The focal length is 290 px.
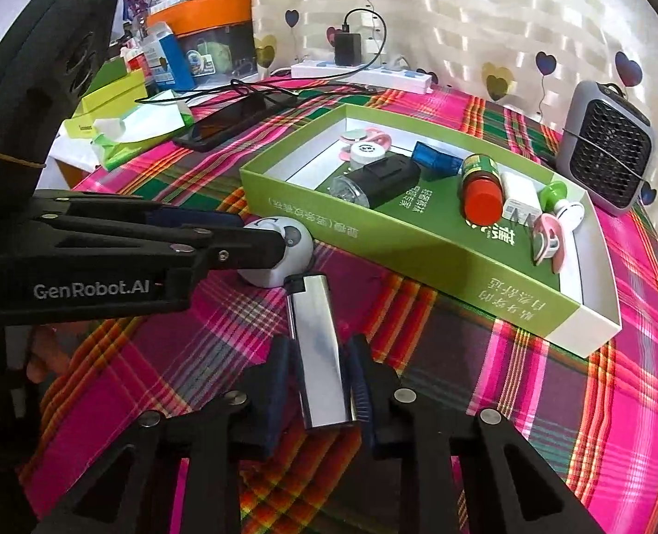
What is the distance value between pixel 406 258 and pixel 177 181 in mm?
210

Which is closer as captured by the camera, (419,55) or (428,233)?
(428,233)

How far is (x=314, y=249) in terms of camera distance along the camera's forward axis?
166 mm

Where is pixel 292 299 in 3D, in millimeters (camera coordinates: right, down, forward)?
(-16, 15, 129)

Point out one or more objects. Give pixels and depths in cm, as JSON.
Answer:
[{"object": "egg", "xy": [288, 243], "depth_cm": 14.5}, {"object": "green box", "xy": [411, 257], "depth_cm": 13.8}, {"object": "silver lighter", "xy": [318, 354], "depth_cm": 11.1}]

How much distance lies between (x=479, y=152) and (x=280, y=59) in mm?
499

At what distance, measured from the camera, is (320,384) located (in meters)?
0.103

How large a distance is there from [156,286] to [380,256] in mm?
111

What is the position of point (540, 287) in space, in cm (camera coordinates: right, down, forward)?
(9.7, 0.9, 10.4)

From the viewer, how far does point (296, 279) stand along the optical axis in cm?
13.4

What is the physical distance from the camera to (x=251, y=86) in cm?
40.6

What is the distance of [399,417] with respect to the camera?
7.2cm

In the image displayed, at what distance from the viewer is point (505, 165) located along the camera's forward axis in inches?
7.79

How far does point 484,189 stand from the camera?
158 millimetres

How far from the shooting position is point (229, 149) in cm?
25.9

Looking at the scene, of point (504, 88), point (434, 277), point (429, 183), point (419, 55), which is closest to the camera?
point (434, 277)

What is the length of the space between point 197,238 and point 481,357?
0.447 ft

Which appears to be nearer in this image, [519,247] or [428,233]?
[428,233]
